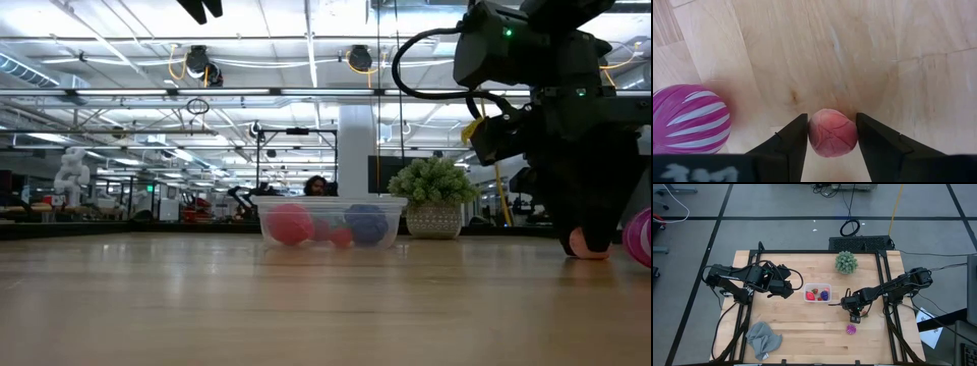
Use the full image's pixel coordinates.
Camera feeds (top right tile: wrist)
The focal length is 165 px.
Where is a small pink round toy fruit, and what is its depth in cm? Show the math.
Pixel: (832, 133)
Endpoints: (833, 109), (833, 157)
Span in pixels = 157 - 109 = 48 px
Real span ≈ 2.7 cm
Distance from the camera = focal length · real span / span in pixels = 165 · 2.7 / 48 = 9.3 cm
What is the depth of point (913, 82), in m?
0.10
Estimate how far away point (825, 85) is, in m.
0.11
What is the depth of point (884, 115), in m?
0.11
